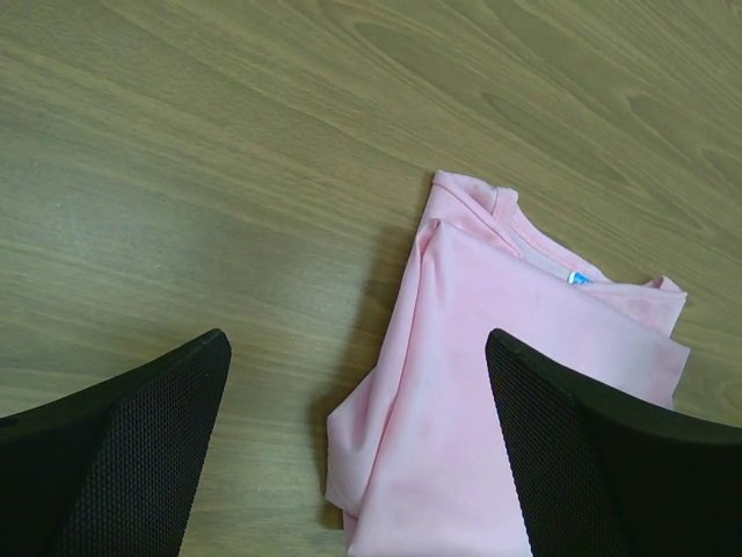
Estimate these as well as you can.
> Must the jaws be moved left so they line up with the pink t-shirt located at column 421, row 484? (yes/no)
no
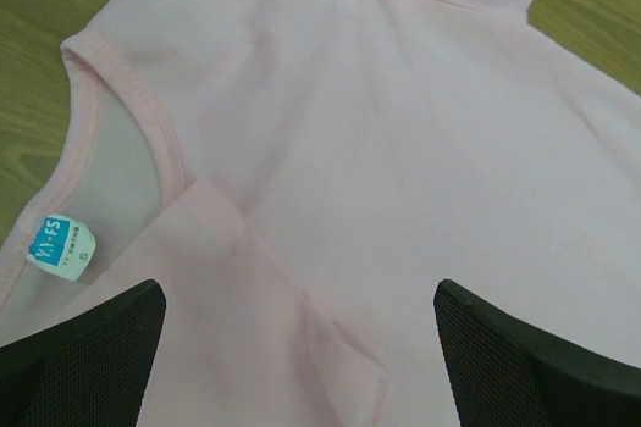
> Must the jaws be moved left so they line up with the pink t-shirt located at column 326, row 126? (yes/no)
no
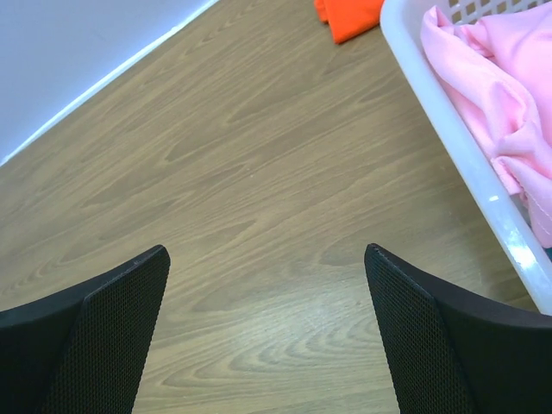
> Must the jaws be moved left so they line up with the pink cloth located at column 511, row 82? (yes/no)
no
